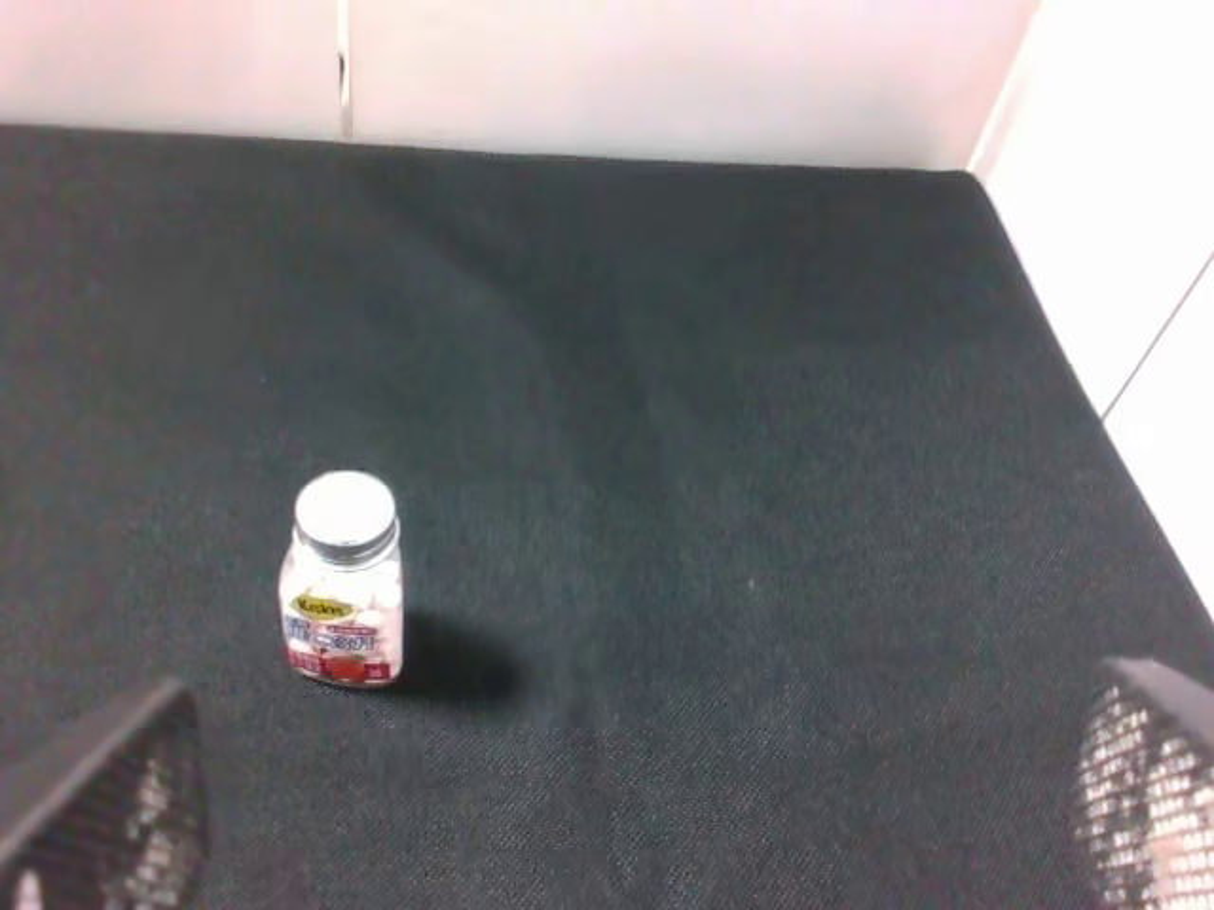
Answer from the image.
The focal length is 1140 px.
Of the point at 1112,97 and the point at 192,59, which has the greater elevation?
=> the point at 1112,97
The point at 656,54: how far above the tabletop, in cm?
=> 6cm
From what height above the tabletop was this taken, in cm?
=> 37cm
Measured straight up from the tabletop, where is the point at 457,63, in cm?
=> 5cm
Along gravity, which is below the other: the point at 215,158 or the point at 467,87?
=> the point at 215,158
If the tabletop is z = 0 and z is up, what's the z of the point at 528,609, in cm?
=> 0cm
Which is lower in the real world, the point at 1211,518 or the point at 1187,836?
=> the point at 1211,518
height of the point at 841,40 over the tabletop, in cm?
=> 7cm
